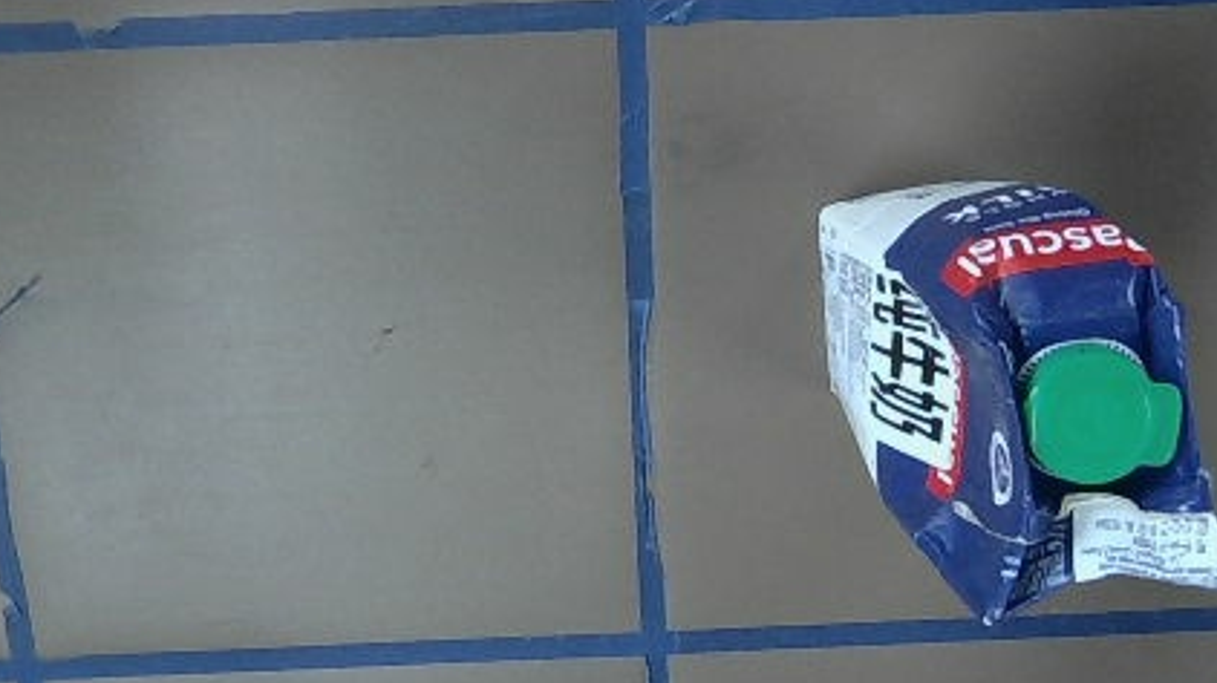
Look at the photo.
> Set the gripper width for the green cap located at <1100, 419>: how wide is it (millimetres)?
35 mm
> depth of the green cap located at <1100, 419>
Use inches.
11.9 in
